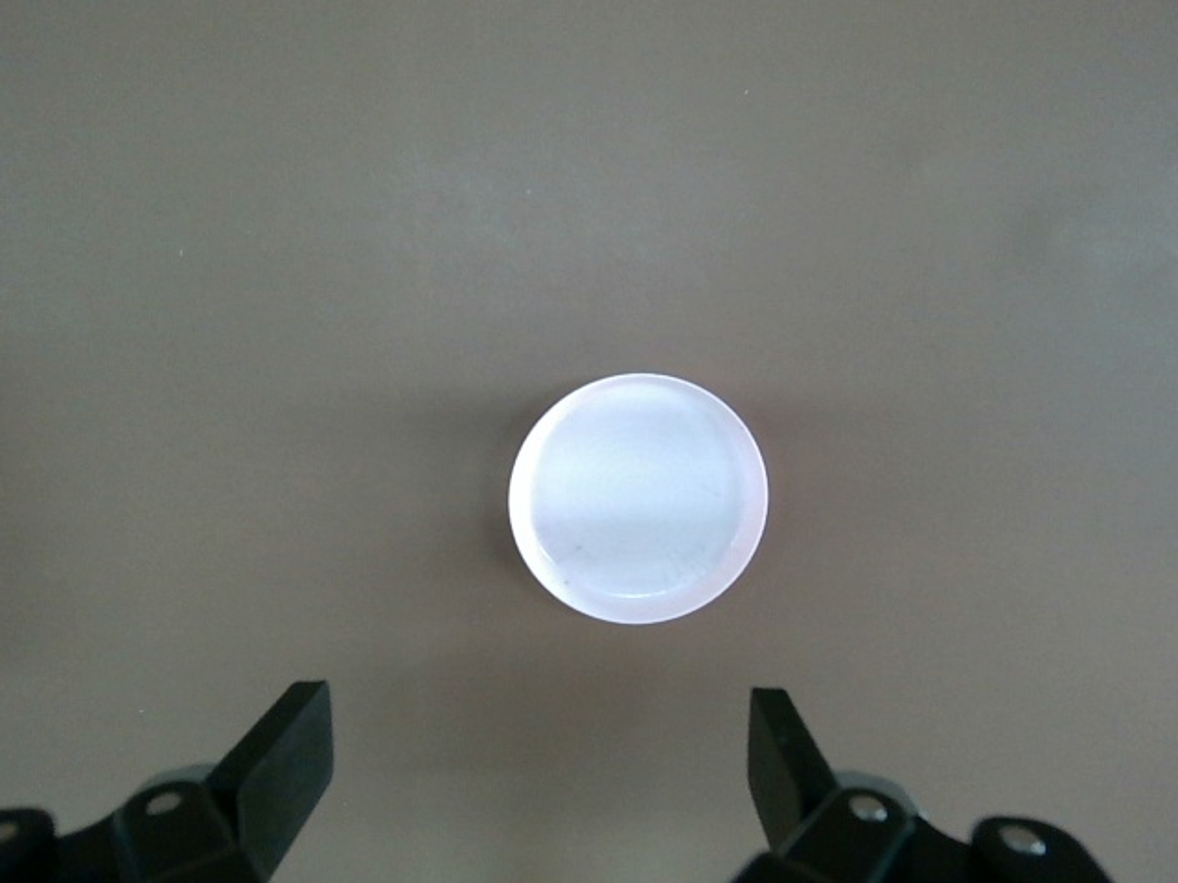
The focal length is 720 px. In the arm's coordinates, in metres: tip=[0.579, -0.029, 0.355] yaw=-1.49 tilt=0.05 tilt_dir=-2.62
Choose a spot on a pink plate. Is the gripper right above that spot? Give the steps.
Pink plate: at (635, 497)
Going straight down, the gripper lands at: (562, 447)
Gap right in the image ≈ 0.053 m
Gap up in the image ≈ -0.038 m
Image right, in the arm's axes = (cos(yaw), sin(yaw)) = (cos(-1.49), sin(-1.49)) = (0.081, -0.997)
Image up, in the arm's axes = (-sin(yaw), cos(yaw)) = (0.997, 0.081)
Move = gap right * image right + gap up * image up = 0.053 * (0.081, -0.997) + (-0.038) * (0.997, 0.081) = (-0.034, -0.056) m
Goal = tip + move = (0.579, -0.029) + (-0.034, -0.056) = (0.545, -0.085) m
Distance to move = sqrt((-0.034)^2 + (-0.056)^2) = 0.066 m
Lined up (within 0.02 m)? 0.066 >= 0.02, so no
